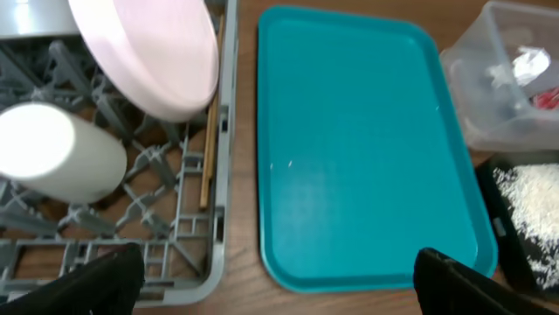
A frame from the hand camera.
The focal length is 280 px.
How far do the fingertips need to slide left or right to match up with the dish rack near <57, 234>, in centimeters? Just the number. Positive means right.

-21.8

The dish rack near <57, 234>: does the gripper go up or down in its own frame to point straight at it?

down

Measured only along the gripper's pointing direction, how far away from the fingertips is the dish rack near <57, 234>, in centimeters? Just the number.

14.3

